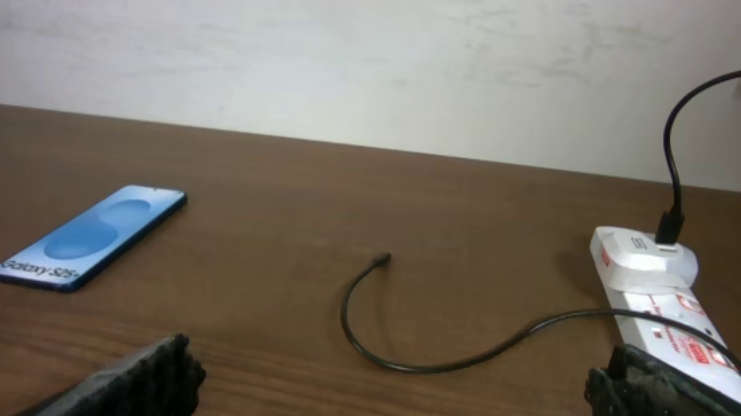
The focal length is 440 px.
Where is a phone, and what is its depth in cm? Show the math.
Position in the image: (55, 265)
Edge pixels: (25, 284), (178, 190)
Span in pixels = sqrt((178 - 25)^2 + (284 - 190)^2) = 180 px
Actual span ≈ 15.7 cm
Depth = focal length * actual span / span in pixels = 440 * 15.7 / 180 = 38.4 cm
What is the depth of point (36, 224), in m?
0.411
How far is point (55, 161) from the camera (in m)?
0.525
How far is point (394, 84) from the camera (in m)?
0.588
